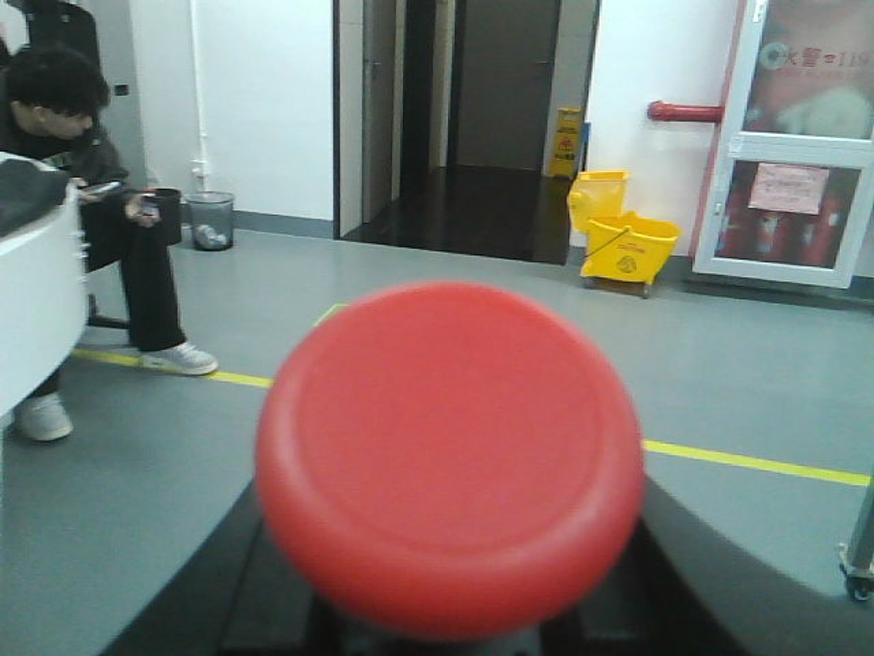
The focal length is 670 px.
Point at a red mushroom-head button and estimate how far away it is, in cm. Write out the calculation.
Pixel: (451, 453)
Edge pixels: (256, 460), (642, 460)
Apparent size = 642 − 256 = 386 px
True size ≈ 4.1 cm
Distance = focal length × true size / apparent size = 670 × 4.1 / 386 = 7.1 cm
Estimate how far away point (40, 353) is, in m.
1.109
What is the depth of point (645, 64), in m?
3.158
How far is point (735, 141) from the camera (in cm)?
300.5
